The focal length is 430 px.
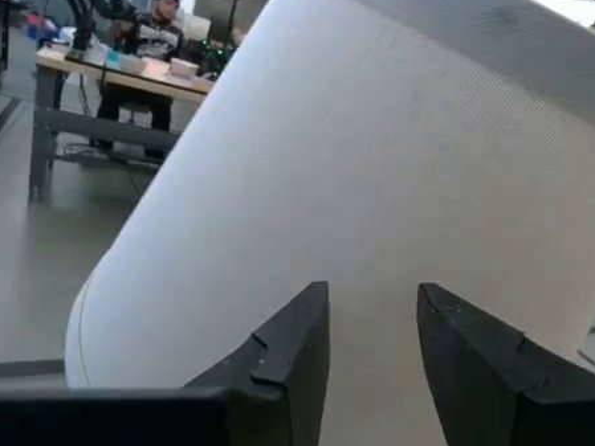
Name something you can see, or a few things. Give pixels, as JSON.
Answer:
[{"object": "white lampshade", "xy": [440, 183]}]

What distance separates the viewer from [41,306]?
1.861 metres

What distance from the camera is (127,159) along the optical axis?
334.7 centimetres

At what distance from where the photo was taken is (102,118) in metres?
2.638

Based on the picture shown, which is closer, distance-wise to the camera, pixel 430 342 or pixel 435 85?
pixel 430 342

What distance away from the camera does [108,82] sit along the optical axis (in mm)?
2529

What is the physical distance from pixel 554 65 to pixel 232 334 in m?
0.133

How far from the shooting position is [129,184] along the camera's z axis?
3227mm

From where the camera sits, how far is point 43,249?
2228 mm

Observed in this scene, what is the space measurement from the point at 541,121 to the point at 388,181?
49mm

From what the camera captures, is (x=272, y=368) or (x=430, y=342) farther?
(x=430, y=342)

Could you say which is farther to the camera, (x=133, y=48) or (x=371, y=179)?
(x=133, y=48)

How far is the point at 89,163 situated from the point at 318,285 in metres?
3.605

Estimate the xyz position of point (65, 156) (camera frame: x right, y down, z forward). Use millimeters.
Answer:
(-1497, -429, 2920)

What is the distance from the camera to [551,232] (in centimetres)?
13.2

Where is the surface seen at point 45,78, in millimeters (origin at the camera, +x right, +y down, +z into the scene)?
(-1375, -793, 2478)

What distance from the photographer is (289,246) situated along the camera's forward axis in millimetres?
143
